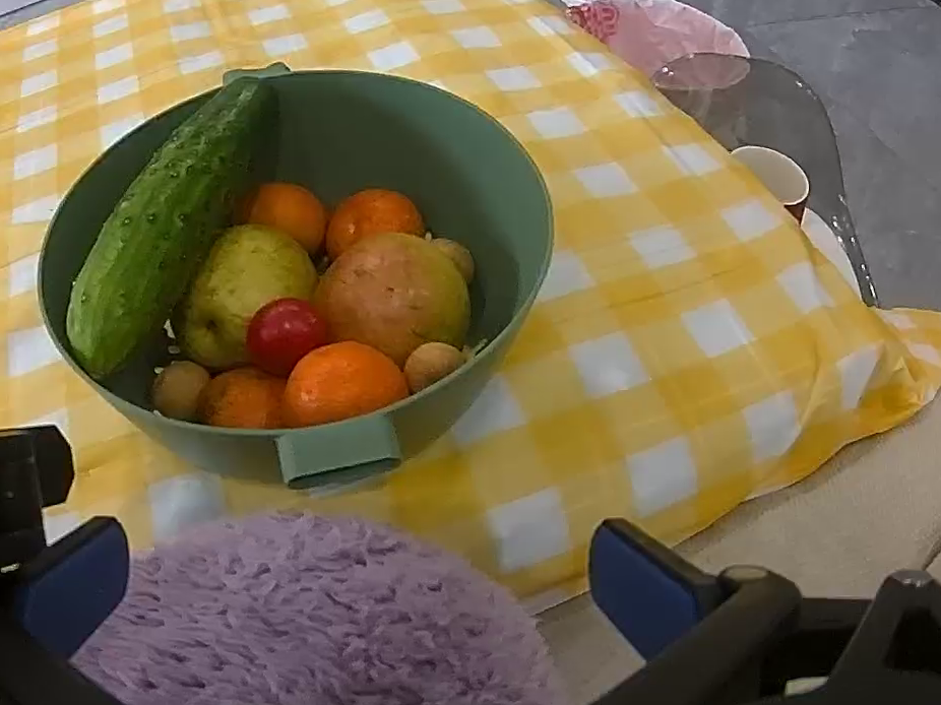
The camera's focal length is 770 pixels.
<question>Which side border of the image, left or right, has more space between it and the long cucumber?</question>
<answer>right</answer>
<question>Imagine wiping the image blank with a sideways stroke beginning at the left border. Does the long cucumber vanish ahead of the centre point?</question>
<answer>yes</answer>
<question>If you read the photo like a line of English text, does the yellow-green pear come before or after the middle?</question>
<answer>before</answer>
